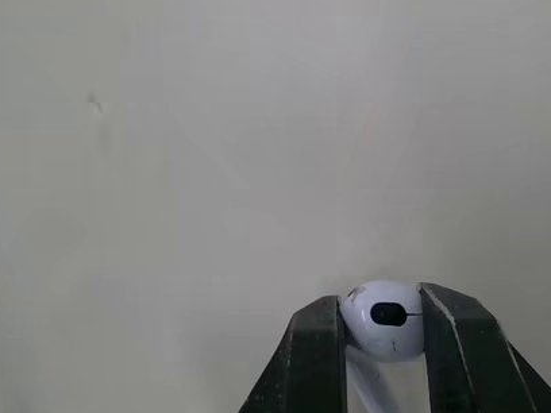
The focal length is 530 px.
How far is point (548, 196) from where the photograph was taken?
0.100 m

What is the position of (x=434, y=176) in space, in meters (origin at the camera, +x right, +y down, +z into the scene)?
(0.032, -0.006, 0.105)

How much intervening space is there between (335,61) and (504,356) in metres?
0.068

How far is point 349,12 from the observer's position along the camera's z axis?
0.360ft

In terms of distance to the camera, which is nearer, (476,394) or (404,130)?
(476,394)

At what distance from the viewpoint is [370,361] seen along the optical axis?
95 millimetres

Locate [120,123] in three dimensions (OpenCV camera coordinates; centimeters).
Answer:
(-3.3, -1.8, 12.2)

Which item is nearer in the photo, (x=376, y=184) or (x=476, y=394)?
(x=476, y=394)

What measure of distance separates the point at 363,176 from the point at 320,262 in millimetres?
20

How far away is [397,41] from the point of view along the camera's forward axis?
0.352 ft

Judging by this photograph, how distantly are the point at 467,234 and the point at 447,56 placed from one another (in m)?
0.036

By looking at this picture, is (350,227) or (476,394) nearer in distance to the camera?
(476,394)

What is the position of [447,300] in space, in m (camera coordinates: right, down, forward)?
(0.028, 0.015, 0.084)

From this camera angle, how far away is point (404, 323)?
0.298 feet

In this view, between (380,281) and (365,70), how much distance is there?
4.3 cm

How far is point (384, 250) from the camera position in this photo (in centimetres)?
10.7

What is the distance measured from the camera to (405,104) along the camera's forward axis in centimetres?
10.7

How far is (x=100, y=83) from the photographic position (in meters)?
0.124

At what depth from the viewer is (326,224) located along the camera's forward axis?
110 mm

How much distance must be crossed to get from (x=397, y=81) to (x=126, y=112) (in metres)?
0.059
